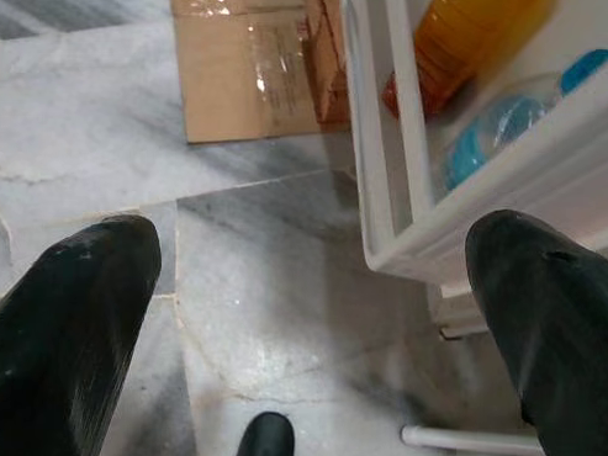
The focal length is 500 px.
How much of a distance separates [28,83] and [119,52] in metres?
0.145

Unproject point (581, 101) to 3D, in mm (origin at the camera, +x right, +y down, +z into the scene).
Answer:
(92, -42, 168)

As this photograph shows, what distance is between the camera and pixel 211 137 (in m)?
0.750

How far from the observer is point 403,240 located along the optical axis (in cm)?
33.4

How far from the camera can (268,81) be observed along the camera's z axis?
2.591ft

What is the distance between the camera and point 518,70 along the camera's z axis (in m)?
0.347

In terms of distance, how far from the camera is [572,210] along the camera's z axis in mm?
242

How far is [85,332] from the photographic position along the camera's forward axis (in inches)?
2.54

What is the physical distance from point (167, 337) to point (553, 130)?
57.7 cm

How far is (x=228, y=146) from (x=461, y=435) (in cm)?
49.7

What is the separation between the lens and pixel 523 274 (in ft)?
0.264

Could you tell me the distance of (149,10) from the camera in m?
0.806

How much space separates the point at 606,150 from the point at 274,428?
0.550 m

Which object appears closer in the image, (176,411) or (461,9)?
(461,9)

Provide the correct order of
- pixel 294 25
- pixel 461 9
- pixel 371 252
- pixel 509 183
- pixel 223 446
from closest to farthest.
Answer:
pixel 509 183 → pixel 461 9 → pixel 371 252 → pixel 223 446 → pixel 294 25

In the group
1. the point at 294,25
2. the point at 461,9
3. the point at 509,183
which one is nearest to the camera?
the point at 509,183

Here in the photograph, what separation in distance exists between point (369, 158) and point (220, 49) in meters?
0.496

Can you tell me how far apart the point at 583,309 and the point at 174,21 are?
0.852 metres

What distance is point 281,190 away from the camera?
743 mm

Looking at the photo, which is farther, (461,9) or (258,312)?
(258,312)

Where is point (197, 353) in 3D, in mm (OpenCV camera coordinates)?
(-140, 164, 659)

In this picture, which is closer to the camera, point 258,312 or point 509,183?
point 509,183

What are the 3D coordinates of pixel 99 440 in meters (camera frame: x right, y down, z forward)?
(-0.031, 0.032, 0.076)
